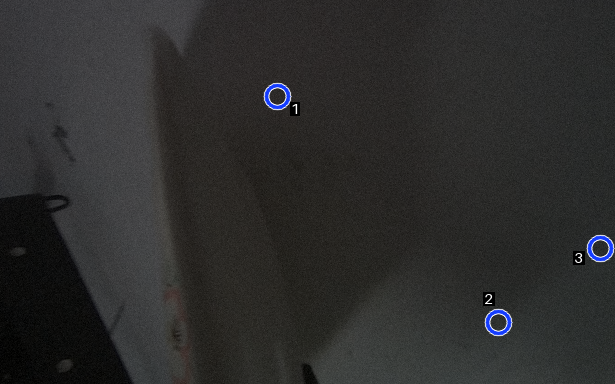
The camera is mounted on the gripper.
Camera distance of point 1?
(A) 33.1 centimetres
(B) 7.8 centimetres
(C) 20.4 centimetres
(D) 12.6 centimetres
(D)
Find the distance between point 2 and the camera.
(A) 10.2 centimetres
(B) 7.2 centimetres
(A)
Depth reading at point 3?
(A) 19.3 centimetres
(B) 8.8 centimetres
(B)
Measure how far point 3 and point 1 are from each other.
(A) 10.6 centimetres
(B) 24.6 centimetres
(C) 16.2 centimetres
(A)
